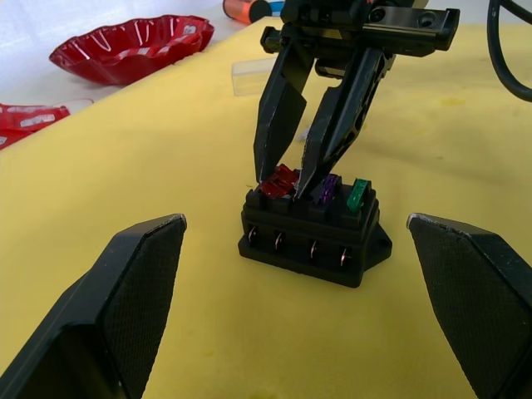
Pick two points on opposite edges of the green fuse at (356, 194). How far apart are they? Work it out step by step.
Actual span ~ 1.6 cm
Endpoints: (352, 211), (361, 179)
Apparent span = sqrt((361 - 352)**2 + (211 - 179)**2) = 33 px
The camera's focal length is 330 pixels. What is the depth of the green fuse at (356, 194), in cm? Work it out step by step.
Distance = focal length * actual span / apparent span = 330 * 1.6 / 33 = 16.0 cm
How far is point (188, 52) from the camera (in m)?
0.458
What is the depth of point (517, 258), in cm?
6.8
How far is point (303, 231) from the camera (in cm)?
15.7
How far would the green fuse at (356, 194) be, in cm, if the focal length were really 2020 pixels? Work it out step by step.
Distance = focal length * actual span / apparent span = 2020 * 1.6 / 33 = 97.9 cm
